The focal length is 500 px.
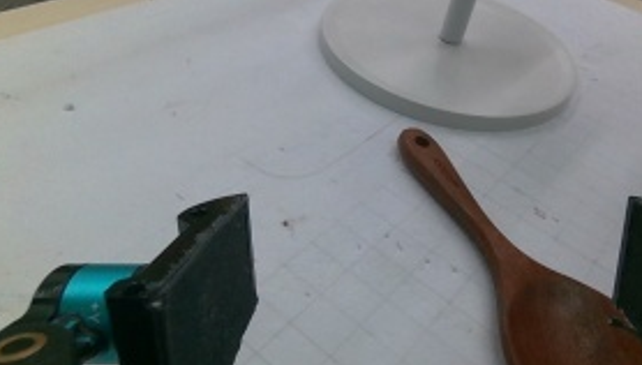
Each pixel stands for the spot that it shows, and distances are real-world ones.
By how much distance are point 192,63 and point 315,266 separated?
190 mm

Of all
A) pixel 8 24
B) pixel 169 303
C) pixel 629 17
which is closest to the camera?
pixel 169 303

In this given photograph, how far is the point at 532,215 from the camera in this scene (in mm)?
278

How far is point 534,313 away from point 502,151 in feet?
0.436

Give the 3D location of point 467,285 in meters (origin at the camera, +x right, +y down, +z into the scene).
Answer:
(0.073, 0.051, 0.241)

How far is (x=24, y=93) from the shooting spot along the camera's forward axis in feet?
1.061

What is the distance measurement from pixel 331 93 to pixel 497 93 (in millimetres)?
119

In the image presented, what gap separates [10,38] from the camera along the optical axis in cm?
36.5

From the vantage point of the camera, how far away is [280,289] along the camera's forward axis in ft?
0.766

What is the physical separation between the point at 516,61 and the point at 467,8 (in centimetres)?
5.7

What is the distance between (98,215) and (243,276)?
18.8 centimetres

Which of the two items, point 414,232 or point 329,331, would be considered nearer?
point 329,331

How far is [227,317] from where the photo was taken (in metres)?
0.088

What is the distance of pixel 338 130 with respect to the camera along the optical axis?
0.320 m

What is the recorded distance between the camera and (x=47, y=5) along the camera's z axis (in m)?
0.405

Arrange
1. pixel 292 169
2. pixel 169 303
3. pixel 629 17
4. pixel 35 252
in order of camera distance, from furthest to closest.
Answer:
pixel 629 17 → pixel 292 169 → pixel 35 252 → pixel 169 303

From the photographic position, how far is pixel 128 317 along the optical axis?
0.068 m

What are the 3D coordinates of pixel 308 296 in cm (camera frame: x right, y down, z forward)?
(-0.5, 5.3, 23.1)

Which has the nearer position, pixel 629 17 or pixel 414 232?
pixel 414 232

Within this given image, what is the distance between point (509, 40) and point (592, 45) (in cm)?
10.5

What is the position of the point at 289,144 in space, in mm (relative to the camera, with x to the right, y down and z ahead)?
(-18, -23, 308)

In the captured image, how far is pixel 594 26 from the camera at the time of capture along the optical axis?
1.562 feet

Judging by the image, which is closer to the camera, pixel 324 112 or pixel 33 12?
pixel 324 112
